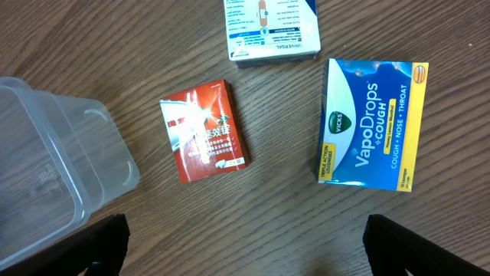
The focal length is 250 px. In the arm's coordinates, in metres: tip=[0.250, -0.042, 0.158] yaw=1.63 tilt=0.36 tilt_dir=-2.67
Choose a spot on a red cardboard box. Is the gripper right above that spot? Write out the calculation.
Red cardboard box: pixel (200, 116)
Spot straight below the gripper: (267, 154)
Error right in the image ≈ -0.063 m
Error up in the image ≈ 0.040 m
Image right, in the arm's axes = (cos(yaw), sin(yaw)) = (cos(1.63), sin(1.63)) = (-0.059, 0.998)
Image up, in the arm's axes = (-sin(yaw), cos(yaw)) = (-0.998, -0.059)
Move = error right × image right + error up × image up = -0.063 × (-0.059, 0.998) + 0.040 × (-0.998, -0.059) = (-0.036, -0.065) m
New position = tip + move = (0.250, -0.042) + (-0.036, -0.065) = (0.214, -0.107) m
Length of the move = √((-0.036)² + (-0.065)²) = 0.074 m
Lined up (within 0.02 m)? 0.074 ≥ 0.02, so no
